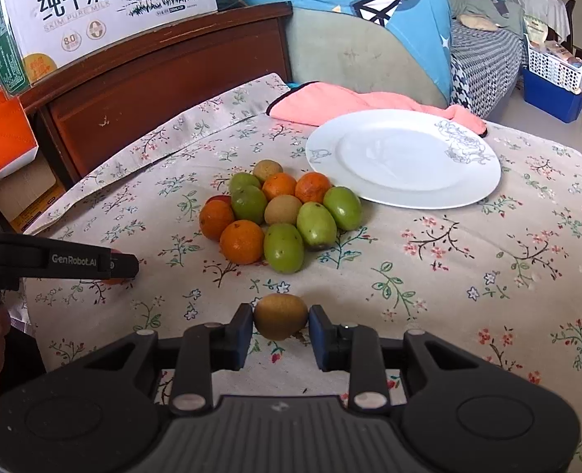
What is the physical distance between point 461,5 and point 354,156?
1.800m

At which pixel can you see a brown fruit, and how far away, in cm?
(280, 316), 13.6 cm

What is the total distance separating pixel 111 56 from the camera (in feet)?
0.979

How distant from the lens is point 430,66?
39.1 cm

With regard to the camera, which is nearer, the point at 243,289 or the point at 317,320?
the point at 317,320

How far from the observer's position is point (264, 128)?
404mm

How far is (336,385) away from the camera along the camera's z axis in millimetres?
152

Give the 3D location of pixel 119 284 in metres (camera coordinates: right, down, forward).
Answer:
(-0.143, 0.040, 0.227)

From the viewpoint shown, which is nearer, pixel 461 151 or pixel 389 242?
pixel 389 242

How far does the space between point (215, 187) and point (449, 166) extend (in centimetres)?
24.0

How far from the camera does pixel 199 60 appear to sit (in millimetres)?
413

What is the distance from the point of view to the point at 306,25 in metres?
0.485

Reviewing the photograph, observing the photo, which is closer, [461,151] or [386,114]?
[461,151]

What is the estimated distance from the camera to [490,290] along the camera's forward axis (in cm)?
17.6

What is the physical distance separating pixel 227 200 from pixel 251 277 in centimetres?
7.6

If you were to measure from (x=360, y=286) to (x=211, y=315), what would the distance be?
0.328 ft

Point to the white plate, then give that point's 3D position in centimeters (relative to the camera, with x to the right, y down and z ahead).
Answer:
(469,192), at (15.4, -3.8, 23.2)

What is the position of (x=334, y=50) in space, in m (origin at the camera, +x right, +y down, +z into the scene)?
(0.082, -0.339, 0.487)

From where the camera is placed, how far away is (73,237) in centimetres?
28.9
